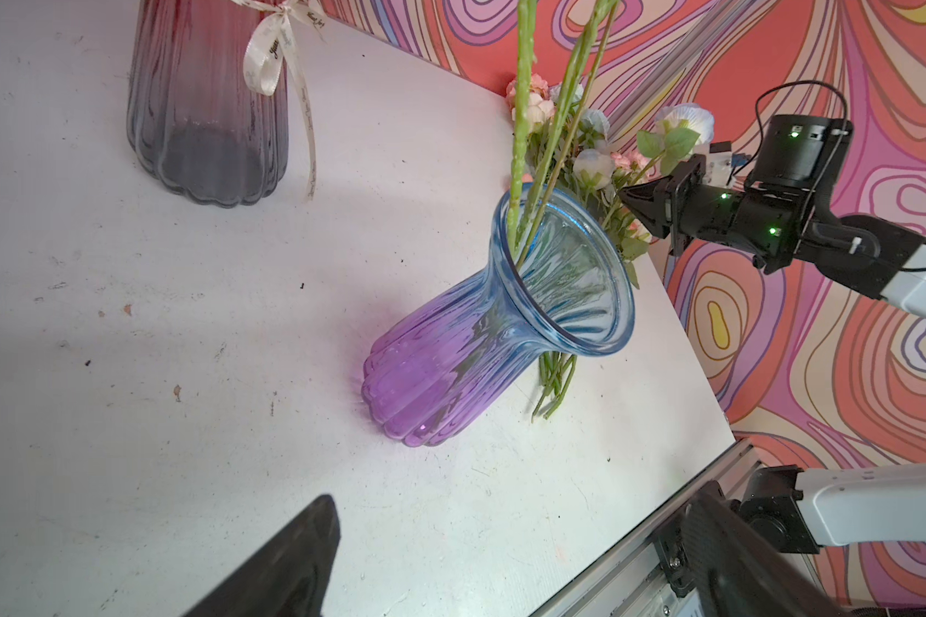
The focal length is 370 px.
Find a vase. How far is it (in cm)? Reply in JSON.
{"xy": [441, 364], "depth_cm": 24.6}
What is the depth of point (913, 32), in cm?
55.4
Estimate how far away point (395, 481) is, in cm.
30.7
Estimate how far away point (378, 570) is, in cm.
27.5
